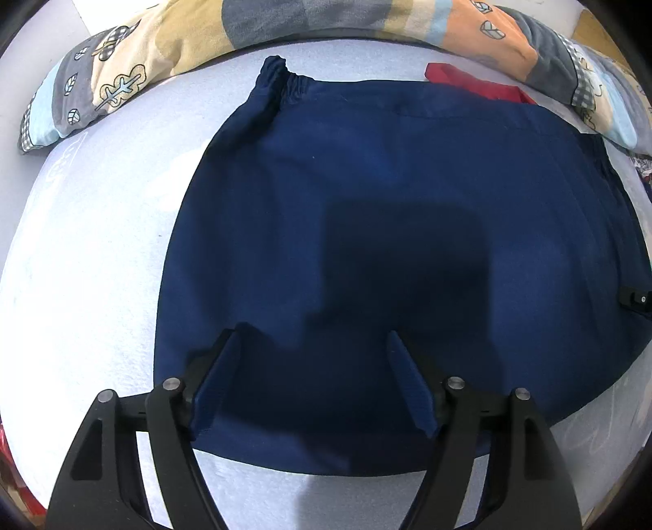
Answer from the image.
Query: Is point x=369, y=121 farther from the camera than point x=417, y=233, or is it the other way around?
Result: point x=369, y=121
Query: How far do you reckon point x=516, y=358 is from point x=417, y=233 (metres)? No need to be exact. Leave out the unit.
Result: 0.10
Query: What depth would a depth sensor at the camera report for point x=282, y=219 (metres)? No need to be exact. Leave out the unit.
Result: 0.15
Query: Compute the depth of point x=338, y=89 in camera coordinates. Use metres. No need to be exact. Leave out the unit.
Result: 0.19
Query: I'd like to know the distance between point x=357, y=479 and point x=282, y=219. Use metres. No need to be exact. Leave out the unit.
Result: 0.16
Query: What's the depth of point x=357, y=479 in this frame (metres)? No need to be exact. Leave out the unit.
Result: 0.10
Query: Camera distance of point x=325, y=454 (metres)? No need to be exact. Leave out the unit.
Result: 0.10
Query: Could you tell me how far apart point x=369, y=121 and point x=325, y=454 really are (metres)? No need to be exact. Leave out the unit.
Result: 0.22
